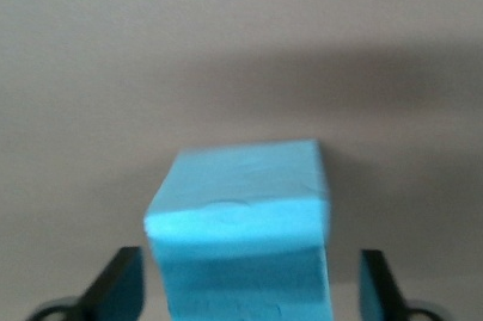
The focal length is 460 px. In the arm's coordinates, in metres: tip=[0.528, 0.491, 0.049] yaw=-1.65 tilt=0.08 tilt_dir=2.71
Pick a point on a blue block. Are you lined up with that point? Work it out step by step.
Blue block: pixel (238, 214)
Going straight down, the gripper lands at: (255, 264)
Error right in the image ≈ -0.006 m
Error up in the image ≈ 0.020 m
Image right, in the arm's axes = (cos(yaw), sin(yaw)) = (cos(-1.65), sin(-1.65)) = (-0.079, -0.997)
Image up, in the arm's axes = (-sin(yaw), cos(yaw)) = (0.997, -0.079)
Move = error right × image right + error up × image up = -0.006 × (-0.079, -0.997) + 0.020 × (0.997, -0.079) = (0.020, 0.004) m
Goal = tip + move = (0.528, 0.491) + (0.020, 0.004) = (0.548, 0.495) m
Distance to move = √(0.020² + 0.004²) = 0.02040 m
Lined up (within 0.02 m)? 0.02040 ≥ 0.02, so no
